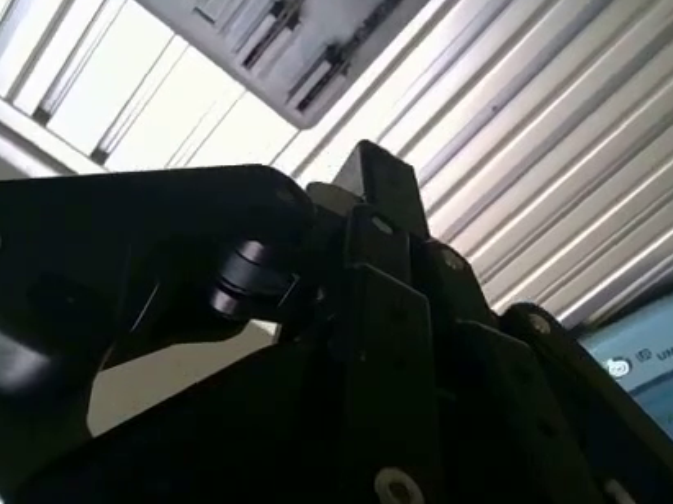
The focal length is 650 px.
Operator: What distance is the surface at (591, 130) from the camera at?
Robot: I'd say 36.3 centimetres.
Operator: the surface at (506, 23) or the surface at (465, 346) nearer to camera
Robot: The surface at (465, 346) is closer to the camera.
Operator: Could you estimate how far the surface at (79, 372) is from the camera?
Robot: I'd say 7.0 centimetres.
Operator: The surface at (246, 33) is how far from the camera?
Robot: Approximately 33.2 centimetres.
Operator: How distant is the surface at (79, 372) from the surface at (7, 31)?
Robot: Approximately 35.0 centimetres.
